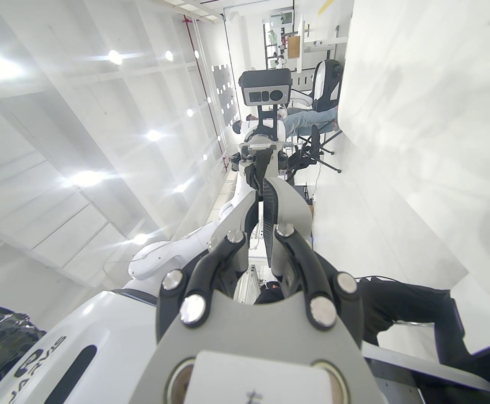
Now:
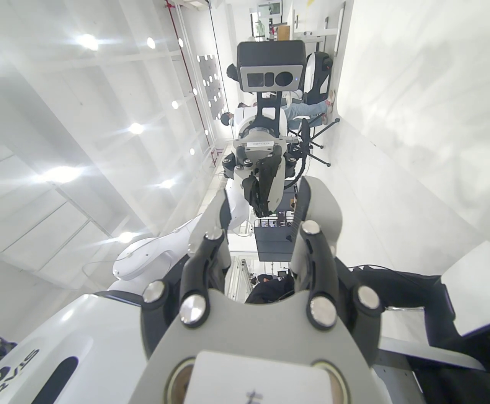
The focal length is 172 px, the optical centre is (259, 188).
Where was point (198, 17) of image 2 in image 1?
[213, 29]
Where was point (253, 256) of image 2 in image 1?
[263, 262]
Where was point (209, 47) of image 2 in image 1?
[223, 57]
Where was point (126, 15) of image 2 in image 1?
[147, 31]
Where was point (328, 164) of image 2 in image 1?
[339, 171]
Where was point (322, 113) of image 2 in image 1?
[332, 119]
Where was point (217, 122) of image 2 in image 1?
[229, 129]
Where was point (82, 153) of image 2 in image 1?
[105, 159]
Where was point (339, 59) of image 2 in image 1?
hidden
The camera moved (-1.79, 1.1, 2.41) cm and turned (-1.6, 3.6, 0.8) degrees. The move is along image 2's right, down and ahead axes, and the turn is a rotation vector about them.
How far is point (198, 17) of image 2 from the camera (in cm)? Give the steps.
In image 1: (213, 29)
Lens distortion: small
Without the rotation = (213, 29) rotated by (1.6, -3.6, -0.8) degrees = (197, 17)
Shift in x = 197 - 198 = -1 px, too small to triangulate
Depth by eye ≈ 529.2 cm
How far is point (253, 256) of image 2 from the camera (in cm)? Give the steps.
In image 1: (263, 262)
Lens distortion: small
Without the rotation = (263, 262) rotated by (1.6, -3.6, -0.8) degrees = (253, 256)
Shift in x = 253 - 253 = 0 px, too small to triangulate
Depth by eye ≈ 572.7 cm
